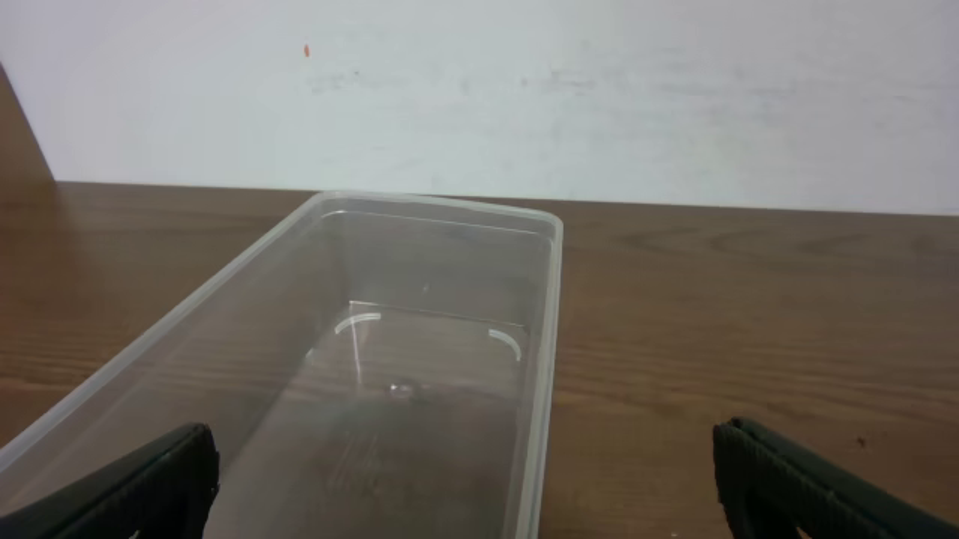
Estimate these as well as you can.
The container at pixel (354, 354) is located 28.6cm from the end effector's fingertips.
